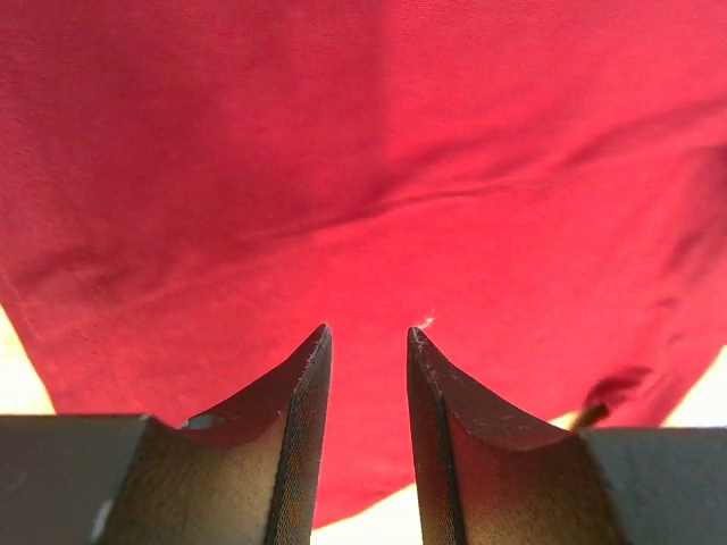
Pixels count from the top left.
Query: Is pixel (337, 380) nearer to the point the photo was taken from than pixel (445, 516)?
[A] No
[B] Yes
Result: A
Query: What's the distance from my viewpoint to pixel (10, 327)?
[A] 307 mm
[B] 600 mm
[C] 157 mm
Result: C
Query: i need the depth for pixel (145, 267)
[A] 76 mm
[B] 361 mm
[C] 166 mm
[D] 35 mm
Result: C
Query: Need the closer of pixel (367, 108) and pixel (375, 318) to the camera.
[A] pixel (375, 318)
[B] pixel (367, 108)
Result: B
Query: Tell me if pixel (193, 143) is beyond 80 mm from the camera.
[A] Yes
[B] No
Result: A
